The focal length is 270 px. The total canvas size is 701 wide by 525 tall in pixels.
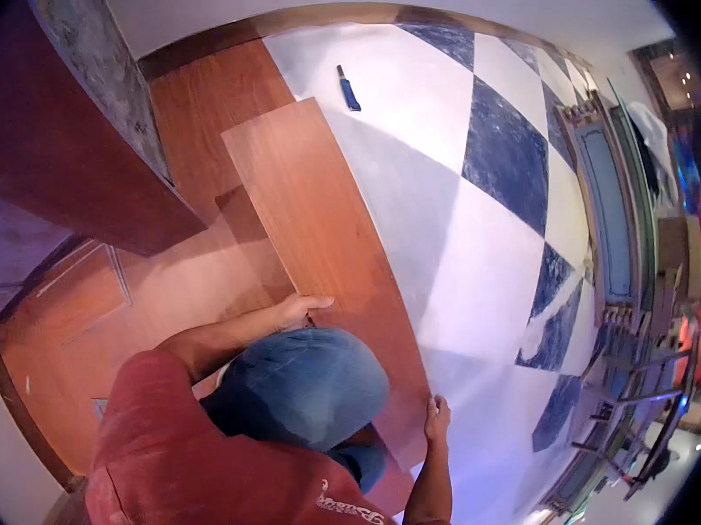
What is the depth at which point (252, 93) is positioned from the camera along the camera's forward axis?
2.212 ft

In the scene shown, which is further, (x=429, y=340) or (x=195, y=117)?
(x=429, y=340)

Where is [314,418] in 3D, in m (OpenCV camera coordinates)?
(-0.037, 0.172, 0.261)

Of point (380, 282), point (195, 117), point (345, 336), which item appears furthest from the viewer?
point (195, 117)

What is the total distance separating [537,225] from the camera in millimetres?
1073

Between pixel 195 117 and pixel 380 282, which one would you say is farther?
pixel 195 117

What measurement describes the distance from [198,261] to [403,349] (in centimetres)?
54.8

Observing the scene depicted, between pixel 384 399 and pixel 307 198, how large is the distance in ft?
1.129

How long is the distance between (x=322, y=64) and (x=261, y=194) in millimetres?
644

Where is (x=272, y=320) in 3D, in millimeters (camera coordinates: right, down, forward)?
(-135, 102, 452)

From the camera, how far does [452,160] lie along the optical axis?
890 mm

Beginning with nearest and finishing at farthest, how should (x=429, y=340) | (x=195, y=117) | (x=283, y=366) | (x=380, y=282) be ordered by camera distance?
(x=283, y=366)
(x=380, y=282)
(x=195, y=117)
(x=429, y=340)

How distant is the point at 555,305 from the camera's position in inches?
45.12

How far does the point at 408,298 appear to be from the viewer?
2.781 ft

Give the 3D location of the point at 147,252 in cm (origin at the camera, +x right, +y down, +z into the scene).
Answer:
(-50.9, -2.6, 54.2)

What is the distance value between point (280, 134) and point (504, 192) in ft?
3.141

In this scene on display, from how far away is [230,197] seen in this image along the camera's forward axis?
26.37 inches

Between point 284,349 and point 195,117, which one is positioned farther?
point 195,117

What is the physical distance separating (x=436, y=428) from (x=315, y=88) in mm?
1071

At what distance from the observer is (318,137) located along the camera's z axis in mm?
453

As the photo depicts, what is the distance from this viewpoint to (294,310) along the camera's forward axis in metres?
0.475

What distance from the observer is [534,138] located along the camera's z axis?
1094mm

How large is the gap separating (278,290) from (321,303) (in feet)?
0.820
